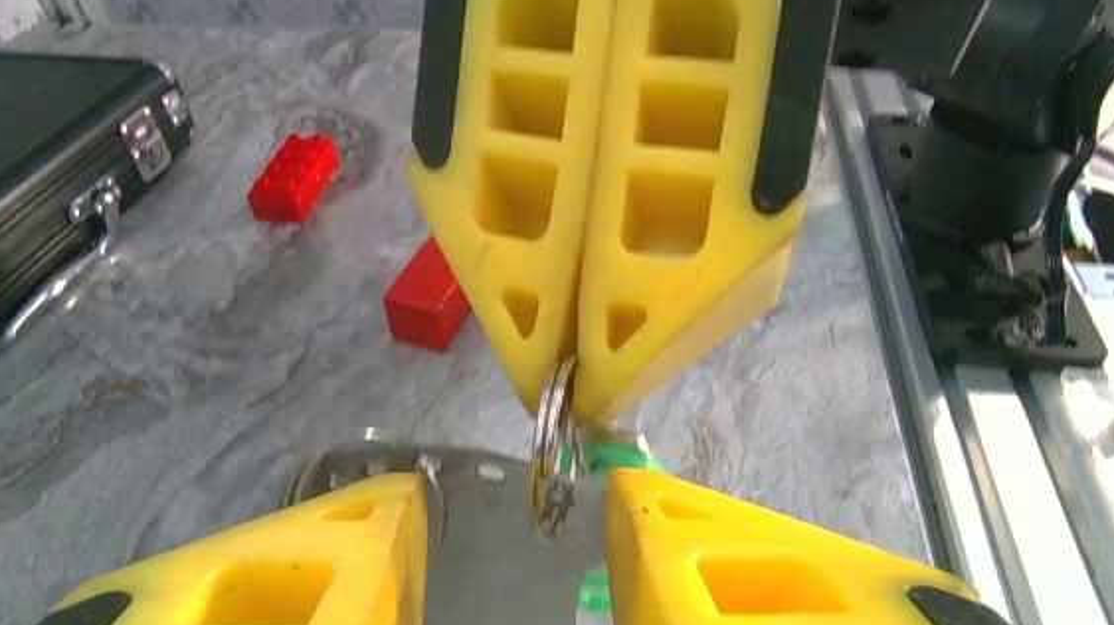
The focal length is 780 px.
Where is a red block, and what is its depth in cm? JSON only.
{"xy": [426, 305], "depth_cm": 35.9}
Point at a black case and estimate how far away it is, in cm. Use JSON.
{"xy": [4, 163], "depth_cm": 40.7}
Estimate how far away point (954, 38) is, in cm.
13.0
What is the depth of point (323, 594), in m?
0.066
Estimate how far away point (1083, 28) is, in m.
0.291
